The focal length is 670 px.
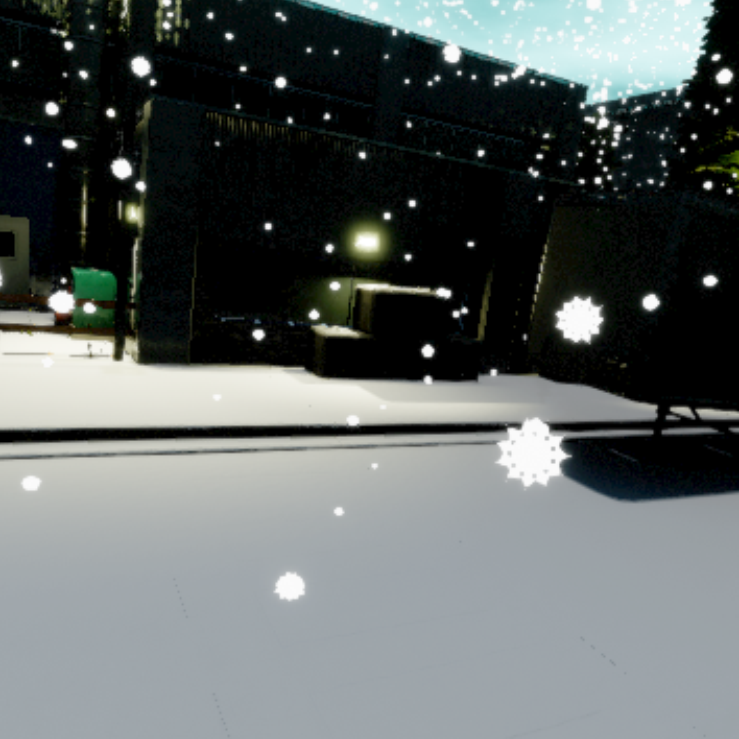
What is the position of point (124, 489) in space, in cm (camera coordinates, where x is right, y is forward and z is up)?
(-276, 771, -136)

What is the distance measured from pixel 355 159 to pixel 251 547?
10.1 m

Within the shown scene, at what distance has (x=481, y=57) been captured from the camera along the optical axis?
23.9 m

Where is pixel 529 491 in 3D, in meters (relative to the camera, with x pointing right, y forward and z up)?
(2.22, 9.12, -1.69)

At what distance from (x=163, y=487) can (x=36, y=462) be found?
168 centimetres

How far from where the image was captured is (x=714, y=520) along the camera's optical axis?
28.6ft

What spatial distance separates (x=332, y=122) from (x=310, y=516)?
17849 millimetres

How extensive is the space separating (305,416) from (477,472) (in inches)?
114

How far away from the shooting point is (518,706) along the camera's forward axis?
15.0 ft

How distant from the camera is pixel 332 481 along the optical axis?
28.5ft

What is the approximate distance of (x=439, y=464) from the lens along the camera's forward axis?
989 centimetres

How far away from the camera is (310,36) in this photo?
21367mm

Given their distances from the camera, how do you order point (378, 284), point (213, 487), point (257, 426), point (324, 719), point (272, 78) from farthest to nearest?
1. point (272, 78)
2. point (378, 284)
3. point (257, 426)
4. point (213, 487)
5. point (324, 719)

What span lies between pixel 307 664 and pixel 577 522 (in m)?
4.47

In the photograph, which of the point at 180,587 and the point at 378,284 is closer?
the point at 180,587

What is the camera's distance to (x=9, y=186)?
1891 centimetres

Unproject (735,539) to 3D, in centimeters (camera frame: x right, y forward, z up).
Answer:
(460, 813, -213)

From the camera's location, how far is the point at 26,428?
8.64m

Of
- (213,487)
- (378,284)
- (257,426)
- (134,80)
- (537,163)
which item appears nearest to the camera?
(213,487)

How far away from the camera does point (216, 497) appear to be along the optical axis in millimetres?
7747

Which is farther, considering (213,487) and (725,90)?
(725,90)

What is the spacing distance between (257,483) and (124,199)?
7133mm

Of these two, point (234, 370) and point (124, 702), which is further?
point (234, 370)
